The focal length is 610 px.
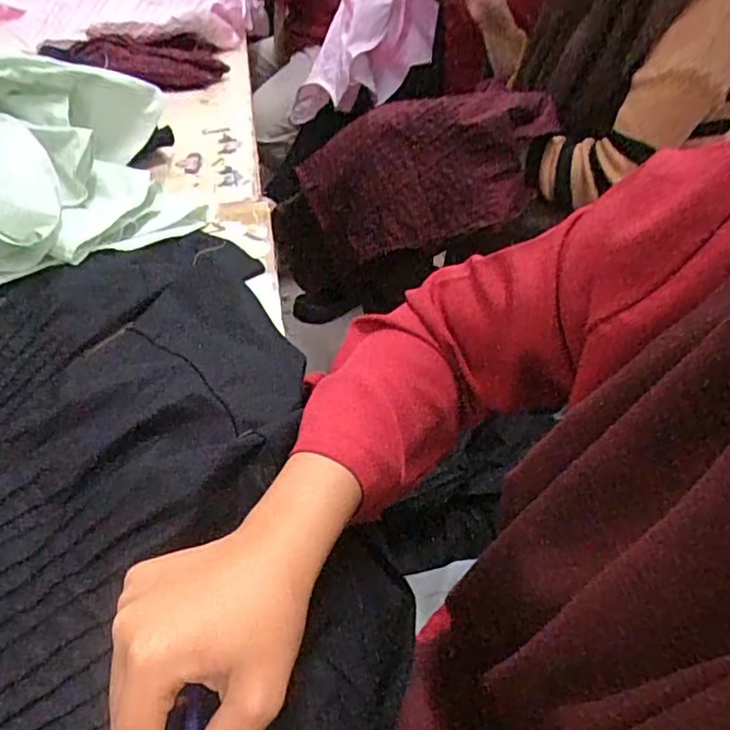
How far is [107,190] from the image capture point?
637 mm

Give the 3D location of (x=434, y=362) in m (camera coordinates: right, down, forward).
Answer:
(0.041, -0.001, 0.372)

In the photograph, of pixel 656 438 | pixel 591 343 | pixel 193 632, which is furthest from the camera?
pixel 591 343

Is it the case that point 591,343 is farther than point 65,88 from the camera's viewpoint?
No

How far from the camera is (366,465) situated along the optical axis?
315mm

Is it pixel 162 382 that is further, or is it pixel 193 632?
pixel 162 382

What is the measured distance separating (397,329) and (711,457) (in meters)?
0.19

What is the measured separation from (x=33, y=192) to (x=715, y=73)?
0.83 m

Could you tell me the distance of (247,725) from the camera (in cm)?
22.5

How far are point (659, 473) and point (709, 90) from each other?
0.80m

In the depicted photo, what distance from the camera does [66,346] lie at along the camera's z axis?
0.47 metres

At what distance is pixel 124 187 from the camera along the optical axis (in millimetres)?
648

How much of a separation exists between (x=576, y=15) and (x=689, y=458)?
3.515 ft

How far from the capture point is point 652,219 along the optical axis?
258 mm

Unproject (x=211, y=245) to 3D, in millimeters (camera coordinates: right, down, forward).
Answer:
(-152, -117, 595)

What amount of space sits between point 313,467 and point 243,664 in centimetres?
10.5

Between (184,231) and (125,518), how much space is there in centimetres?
37.0

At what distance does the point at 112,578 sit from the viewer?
30.6 cm

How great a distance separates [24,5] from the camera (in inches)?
50.77

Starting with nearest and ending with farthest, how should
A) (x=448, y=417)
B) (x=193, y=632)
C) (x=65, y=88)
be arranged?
(x=193, y=632)
(x=448, y=417)
(x=65, y=88)

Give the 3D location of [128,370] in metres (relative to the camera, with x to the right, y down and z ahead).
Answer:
(-0.166, 0.004, 0.411)

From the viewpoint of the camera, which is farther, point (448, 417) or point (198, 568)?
point (448, 417)

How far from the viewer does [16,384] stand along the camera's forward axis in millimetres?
445
